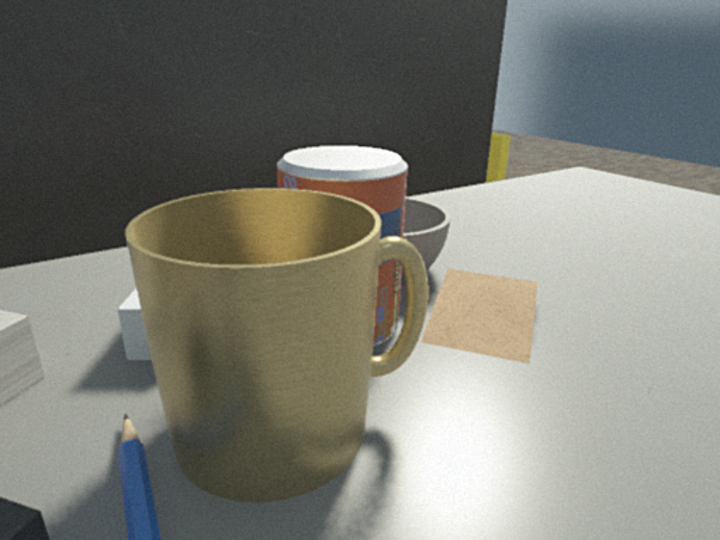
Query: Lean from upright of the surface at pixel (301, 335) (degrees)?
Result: 1
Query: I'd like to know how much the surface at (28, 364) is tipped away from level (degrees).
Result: 90
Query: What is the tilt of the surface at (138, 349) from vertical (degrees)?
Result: 0
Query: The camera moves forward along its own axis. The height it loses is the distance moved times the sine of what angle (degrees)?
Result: 24
